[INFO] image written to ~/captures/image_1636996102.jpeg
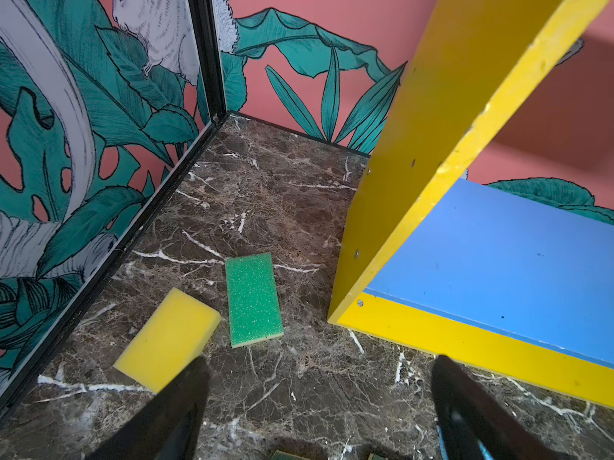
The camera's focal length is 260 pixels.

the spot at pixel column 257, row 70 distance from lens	539 mm
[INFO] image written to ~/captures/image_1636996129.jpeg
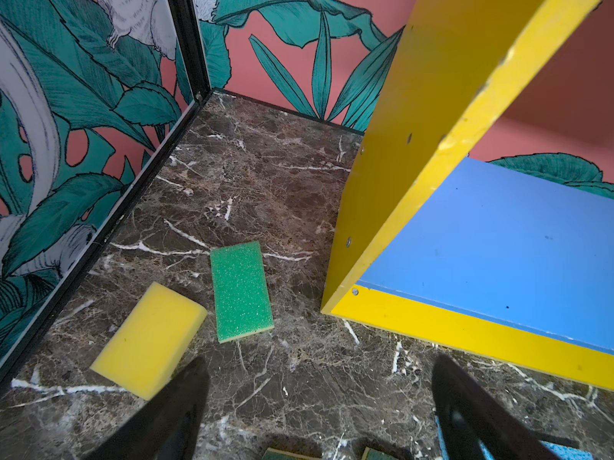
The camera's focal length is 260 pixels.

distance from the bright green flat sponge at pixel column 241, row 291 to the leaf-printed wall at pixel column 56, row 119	294 mm
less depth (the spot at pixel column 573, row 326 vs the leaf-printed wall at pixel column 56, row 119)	the spot at pixel column 573, row 326
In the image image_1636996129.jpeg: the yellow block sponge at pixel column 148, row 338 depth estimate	302 mm
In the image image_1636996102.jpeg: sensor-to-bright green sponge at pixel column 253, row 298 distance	370 mm
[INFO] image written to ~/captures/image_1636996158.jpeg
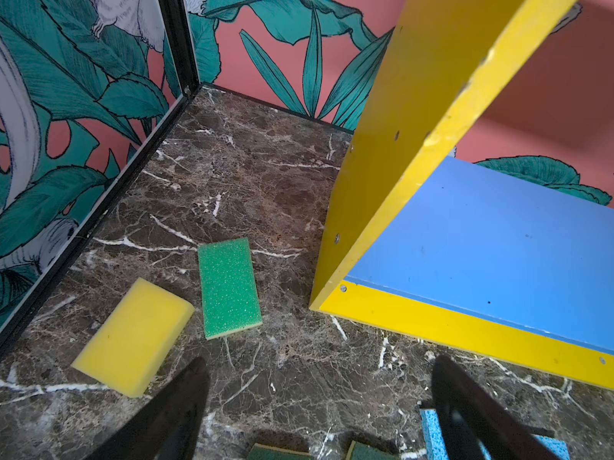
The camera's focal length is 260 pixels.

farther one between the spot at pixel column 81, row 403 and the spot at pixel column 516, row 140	the spot at pixel column 516, row 140
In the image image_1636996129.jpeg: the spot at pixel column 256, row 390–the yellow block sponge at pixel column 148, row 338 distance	136 mm
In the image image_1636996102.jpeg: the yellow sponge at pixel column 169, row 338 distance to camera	324 mm
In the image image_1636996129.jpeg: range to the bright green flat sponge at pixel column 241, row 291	348 mm
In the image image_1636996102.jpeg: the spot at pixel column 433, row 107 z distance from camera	166 mm
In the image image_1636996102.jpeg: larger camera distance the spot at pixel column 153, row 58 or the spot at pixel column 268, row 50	the spot at pixel column 268, row 50
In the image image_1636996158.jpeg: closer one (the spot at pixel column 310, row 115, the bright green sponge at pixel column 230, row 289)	the bright green sponge at pixel column 230, row 289
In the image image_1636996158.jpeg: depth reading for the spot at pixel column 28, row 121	303 mm
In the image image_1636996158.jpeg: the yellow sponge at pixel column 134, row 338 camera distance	296 mm
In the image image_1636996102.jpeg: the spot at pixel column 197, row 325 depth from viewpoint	335 mm
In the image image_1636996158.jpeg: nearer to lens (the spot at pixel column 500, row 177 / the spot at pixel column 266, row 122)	the spot at pixel column 500, row 177
